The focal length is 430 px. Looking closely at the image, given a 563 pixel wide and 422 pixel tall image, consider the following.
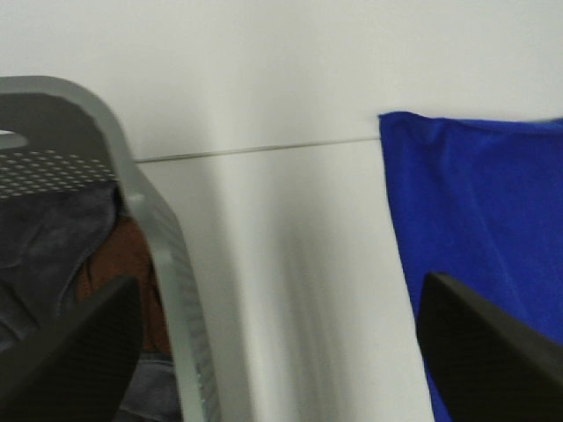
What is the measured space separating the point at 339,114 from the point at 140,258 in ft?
0.743

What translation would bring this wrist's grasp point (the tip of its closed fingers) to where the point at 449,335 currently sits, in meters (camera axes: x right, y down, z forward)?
(0.040, 0.002, -0.017)

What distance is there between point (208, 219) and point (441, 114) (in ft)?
0.807

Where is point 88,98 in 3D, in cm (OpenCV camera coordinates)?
(-9.3, -4.5, 21.3)

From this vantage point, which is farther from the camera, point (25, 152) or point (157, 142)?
point (157, 142)

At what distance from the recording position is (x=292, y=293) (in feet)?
1.260

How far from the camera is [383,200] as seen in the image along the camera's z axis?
0.407 m

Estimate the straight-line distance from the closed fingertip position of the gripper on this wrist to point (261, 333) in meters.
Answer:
0.271

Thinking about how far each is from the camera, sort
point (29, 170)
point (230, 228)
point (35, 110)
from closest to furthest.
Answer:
1. point (35, 110)
2. point (29, 170)
3. point (230, 228)

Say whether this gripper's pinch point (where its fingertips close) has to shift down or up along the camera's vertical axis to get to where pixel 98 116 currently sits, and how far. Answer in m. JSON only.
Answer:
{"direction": "up", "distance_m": 0.068}

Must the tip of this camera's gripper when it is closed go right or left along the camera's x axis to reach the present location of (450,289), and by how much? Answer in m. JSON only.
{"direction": "right", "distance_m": 0.041}

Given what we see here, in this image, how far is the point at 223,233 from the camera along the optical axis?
394 millimetres

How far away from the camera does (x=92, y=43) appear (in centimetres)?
42.8

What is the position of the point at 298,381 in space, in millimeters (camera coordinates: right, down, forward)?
(16, 159, 367)

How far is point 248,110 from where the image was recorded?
1.380ft

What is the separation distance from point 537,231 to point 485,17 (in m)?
0.223

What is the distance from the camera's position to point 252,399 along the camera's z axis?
36.3 cm

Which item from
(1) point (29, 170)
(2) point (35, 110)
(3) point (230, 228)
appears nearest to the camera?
(2) point (35, 110)

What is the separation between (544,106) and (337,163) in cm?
21.5

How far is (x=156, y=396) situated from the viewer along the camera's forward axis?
13.01 inches

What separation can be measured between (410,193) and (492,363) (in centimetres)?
33.3

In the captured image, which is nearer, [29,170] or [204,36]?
[29,170]

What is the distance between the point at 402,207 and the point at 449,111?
0.358 feet

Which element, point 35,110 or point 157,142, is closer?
point 35,110

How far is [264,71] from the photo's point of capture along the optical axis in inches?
16.91

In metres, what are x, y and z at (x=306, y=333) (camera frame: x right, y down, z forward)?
(0.023, 0.123, 0.377)

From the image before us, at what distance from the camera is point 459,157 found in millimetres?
416
